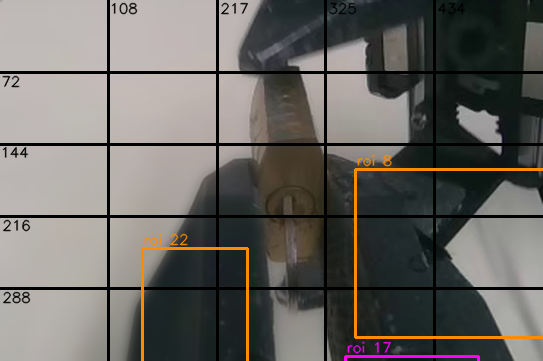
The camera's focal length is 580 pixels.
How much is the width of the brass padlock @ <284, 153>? That'd be about 1.0 centimetres.
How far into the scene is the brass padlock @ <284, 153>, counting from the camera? Approximately 9.0 centimetres.
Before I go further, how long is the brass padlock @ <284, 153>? It's 3.3 centimetres long.
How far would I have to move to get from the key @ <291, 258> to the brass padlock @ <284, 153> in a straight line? roughly 1.7 centimetres
